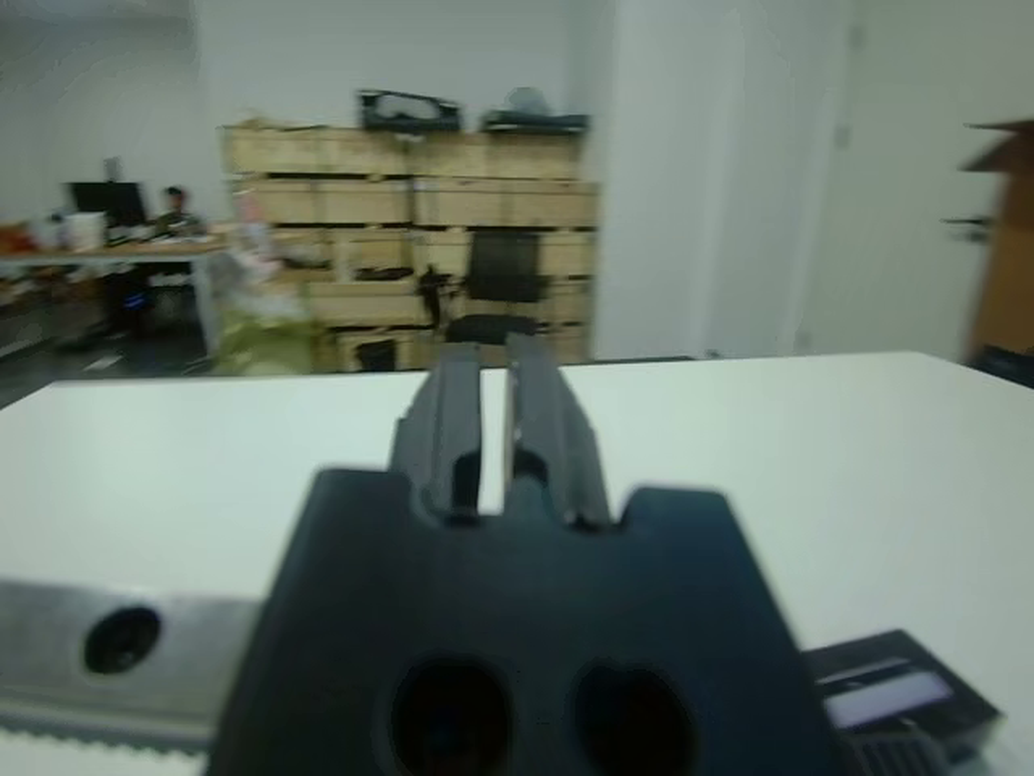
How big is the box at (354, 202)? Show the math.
Actual size ≈ 46.7 cm
Endpoints: (319, 202), (407, 202)
Apparent size = 407 - 319 = 88 px
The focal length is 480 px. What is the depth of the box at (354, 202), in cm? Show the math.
Depth = focal length * actual size / apparent size = 480 * 46.7 / 88 = 254.7 cm
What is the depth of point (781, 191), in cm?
235.7
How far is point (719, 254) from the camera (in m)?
2.448
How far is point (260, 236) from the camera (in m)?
2.466
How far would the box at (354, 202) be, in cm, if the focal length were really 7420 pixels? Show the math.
Depth = focal length * actual size / apparent size = 7420 * 46.7 / 88 = 3937.7 cm
